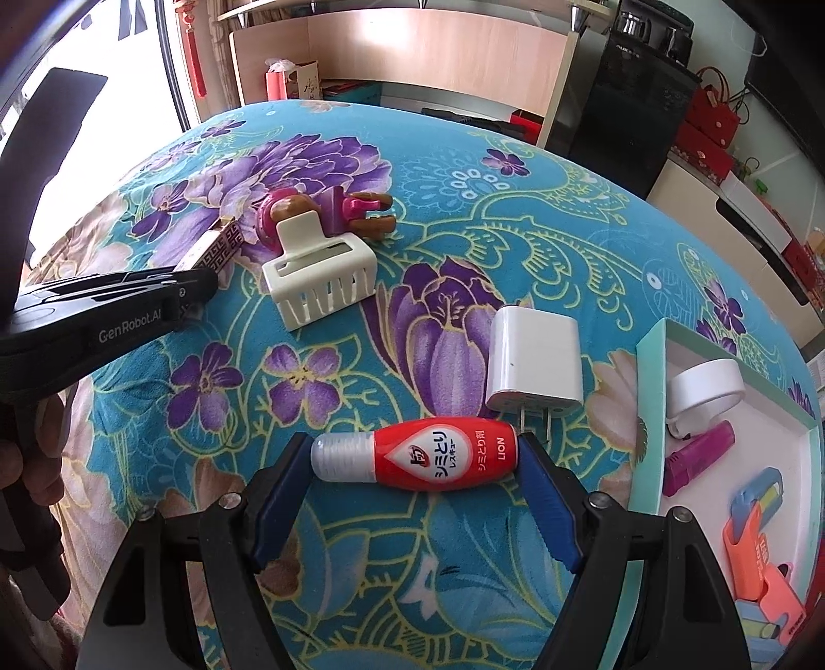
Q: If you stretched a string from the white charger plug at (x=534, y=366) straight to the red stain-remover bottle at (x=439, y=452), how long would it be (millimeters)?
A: 53 mm
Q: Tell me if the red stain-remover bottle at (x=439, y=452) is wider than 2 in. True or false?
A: False
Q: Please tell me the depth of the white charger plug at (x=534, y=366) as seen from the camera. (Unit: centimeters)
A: 12.3 cm
